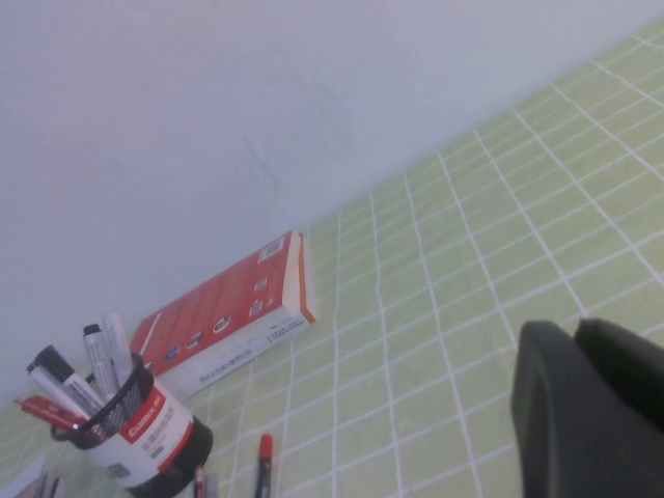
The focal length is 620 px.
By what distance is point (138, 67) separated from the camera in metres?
0.712

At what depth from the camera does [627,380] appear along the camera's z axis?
9.3cm

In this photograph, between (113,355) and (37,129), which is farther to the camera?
(37,129)

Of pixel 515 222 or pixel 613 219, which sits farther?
pixel 515 222

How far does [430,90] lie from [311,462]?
0.461 metres

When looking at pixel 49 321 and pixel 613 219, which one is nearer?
pixel 613 219

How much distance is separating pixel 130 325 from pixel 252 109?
1.171 ft

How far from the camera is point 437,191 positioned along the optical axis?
67.0 cm

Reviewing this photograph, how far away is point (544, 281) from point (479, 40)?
361mm

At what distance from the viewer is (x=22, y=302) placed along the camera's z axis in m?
0.877

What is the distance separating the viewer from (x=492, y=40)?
703 millimetres

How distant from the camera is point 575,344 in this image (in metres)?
0.104

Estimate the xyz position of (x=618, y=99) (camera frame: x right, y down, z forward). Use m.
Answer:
(0.281, -0.150, 0.602)

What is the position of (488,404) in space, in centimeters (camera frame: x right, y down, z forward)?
(10.2, 9.2, 39.2)

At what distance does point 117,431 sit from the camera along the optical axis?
0.492m

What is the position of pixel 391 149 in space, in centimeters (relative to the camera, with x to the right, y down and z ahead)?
(8.3, -13.0, 76.5)

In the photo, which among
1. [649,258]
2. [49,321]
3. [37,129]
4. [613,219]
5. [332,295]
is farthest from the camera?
[49,321]

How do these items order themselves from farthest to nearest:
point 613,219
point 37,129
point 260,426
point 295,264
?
point 37,129 → point 295,264 → point 260,426 → point 613,219

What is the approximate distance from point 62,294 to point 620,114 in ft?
2.361

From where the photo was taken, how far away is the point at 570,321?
0.407 metres

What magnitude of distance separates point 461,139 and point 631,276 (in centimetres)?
37.1

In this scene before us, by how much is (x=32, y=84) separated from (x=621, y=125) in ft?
2.038

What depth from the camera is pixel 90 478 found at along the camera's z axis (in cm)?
60.9
